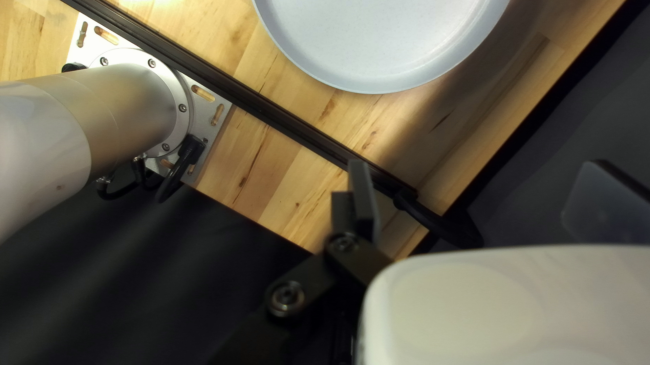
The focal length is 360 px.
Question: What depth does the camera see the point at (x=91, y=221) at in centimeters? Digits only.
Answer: 45.0

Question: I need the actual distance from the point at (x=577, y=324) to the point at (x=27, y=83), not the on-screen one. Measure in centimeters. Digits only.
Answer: 34.4

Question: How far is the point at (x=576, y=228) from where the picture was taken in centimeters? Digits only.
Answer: 14.1

